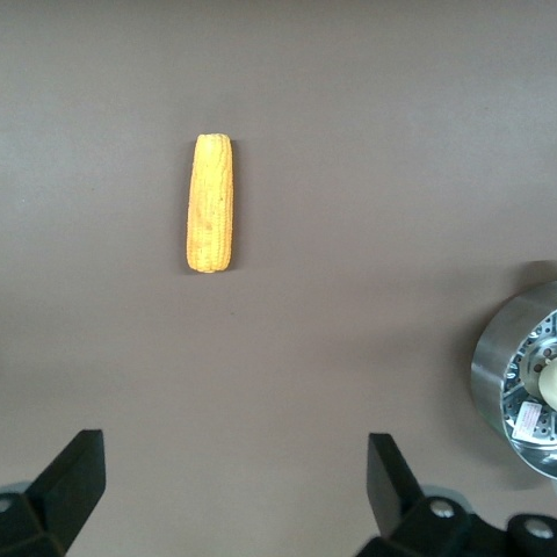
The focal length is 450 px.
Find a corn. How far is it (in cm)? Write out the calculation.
Position in the image: (211, 186)
Edges: (207, 272), (213, 134)
Apparent span = √((213 - 207)² + (272 - 134)²) = 138 px
Actual span ≈ 15.3 cm
Depth = focal length × actual span / apparent span = 450 × 15.3 / 138 = 49.9 cm
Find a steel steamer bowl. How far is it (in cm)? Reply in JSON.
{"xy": [547, 324], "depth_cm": 55.4}
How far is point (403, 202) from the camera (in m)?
0.547
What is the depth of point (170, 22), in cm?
50.2
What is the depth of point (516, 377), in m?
0.574
